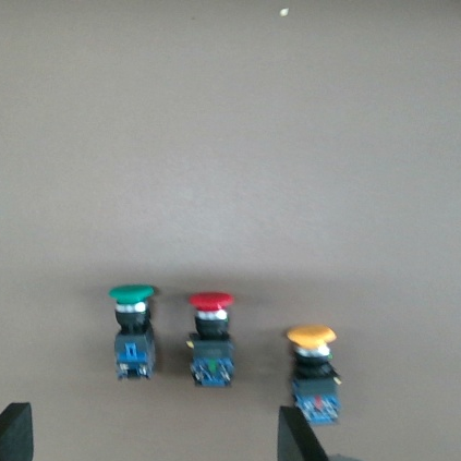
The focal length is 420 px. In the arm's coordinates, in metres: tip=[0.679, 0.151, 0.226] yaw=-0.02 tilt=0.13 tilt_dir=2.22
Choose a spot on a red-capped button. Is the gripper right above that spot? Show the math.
Red-capped button: pixel (207, 302)
Going straight down, the gripper lands at: (192, 323)
Offset right in the image ≈ 0.015 m
Offset up in the image ≈ 0.022 m
Image right, in the arm's axes = (cos(yaw), sin(yaw)) = (cos(-0.02), sin(-0.02)) = (1.000, -0.020)
Image up, in the arm's axes = (-sin(yaw), cos(yaw)) = (0.020, 1.000)
Move = offset right × image right + offset up × image up = 0.015 × (1.000, -0.020) + 0.022 × (0.020, 1.000) = (0.015, 0.022) m
New position = tip + move = (0.679, 0.151) + (0.015, 0.022) = (0.694, 0.173) m
Distance to move = √(0.015² + 0.022²) = 0.027 m
Lined up (within 0.02 m)? 0.027 ≥ 0.02, so no
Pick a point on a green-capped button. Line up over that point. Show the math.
Green-capped button: pixel (126, 294)
Going straight down, the gripper lands at: (192, 323)
Offset right in the image ≈ -0.053 m
Offset up in the image ≈ 0.030 m
Image right, in the arm's axes = (cos(yaw), sin(yaw)) = (cos(-0.02), sin(-0.02)) = (1.000, -0.020)
Image up, in the arm's axes = (-sin(yaw), cos(yaw)) = (0.020, 1.000)
Move = offset right × image right + offset up × image up = -0.053 × (1.000, -0.020) + 0.030 × (0.020, 1.000) = (-0.052, 0.031) m
New position = tip + move = (0.679, 0.151) + (-0.052, 0.031) = (0.627, 0.182) m
Distance to move = √((-0.052)² + 0.031²) = 0.061 m
Lined up already (within 0.02 m)? 0.061 ≥ 0.02, so no
